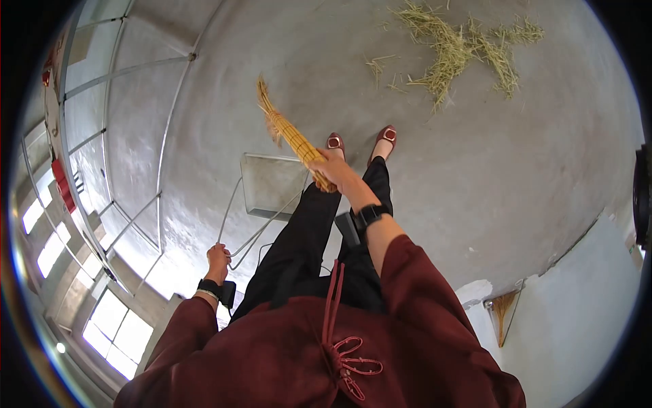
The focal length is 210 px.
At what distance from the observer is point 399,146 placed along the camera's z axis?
0.92 metres

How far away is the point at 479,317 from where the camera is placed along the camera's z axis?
5.334 feet

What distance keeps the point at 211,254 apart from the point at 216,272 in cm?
6.4

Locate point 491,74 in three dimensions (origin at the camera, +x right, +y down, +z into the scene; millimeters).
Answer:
(760, -591, 643)

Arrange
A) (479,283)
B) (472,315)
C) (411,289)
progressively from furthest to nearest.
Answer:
(472,315)
(479,283)
(411,289)

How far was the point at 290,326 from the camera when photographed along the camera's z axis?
0.641ft

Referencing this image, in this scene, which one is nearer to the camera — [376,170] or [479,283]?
[376,170]

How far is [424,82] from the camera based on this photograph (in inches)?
29.28

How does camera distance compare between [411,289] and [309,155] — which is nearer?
[411,289]

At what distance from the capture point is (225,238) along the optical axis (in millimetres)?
1480

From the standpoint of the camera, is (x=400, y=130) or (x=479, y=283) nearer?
(x=400, y=130)

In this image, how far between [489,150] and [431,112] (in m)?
0.40

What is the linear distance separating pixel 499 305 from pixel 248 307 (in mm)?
2539

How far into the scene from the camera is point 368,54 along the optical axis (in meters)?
0.71

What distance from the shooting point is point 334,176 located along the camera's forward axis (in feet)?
1.44

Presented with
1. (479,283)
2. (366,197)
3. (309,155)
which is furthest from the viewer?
(479,283)

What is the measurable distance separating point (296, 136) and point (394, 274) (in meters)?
0.42

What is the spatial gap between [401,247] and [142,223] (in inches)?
109.42

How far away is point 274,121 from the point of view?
62.9 centimetres

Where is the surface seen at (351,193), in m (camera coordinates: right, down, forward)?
(0.037, -0.009, 0.420)

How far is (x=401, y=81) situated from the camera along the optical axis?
0.77m

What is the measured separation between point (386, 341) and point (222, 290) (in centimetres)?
41.3

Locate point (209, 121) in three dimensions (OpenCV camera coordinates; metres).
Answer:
(-0.697, -0.431, 0.978)
